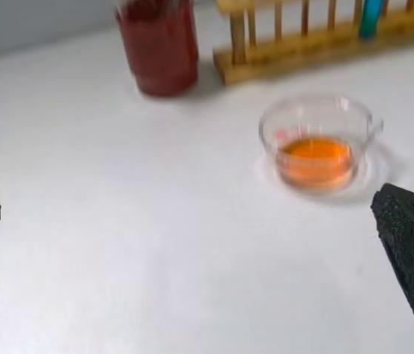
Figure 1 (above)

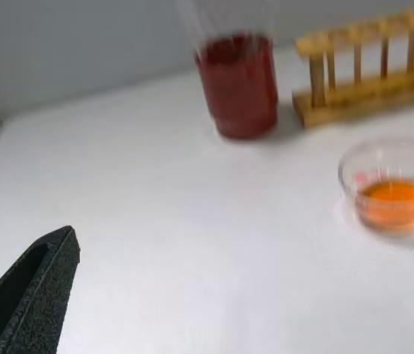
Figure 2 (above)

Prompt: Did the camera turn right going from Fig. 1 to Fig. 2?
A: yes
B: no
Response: B

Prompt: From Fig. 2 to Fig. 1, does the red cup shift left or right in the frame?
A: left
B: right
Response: A

